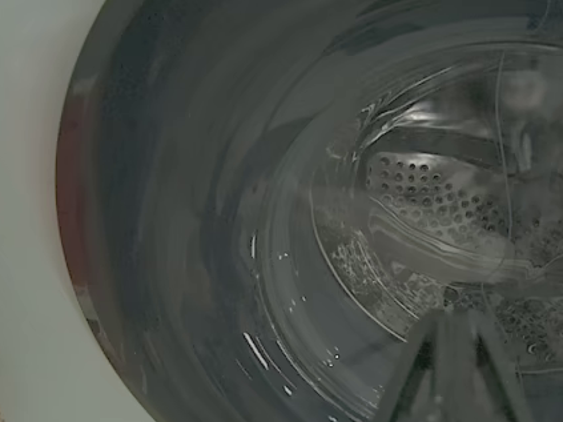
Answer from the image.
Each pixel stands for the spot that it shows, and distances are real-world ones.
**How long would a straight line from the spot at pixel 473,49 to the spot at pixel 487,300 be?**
Approximately 171 mm.

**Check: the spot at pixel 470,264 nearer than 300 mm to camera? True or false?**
false

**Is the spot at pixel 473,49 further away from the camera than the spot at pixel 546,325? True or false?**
false

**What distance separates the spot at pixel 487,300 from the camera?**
I'd estimate 421 mm.

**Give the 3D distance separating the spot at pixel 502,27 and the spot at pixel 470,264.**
156 mm or so.

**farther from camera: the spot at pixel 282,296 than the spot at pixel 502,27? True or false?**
true

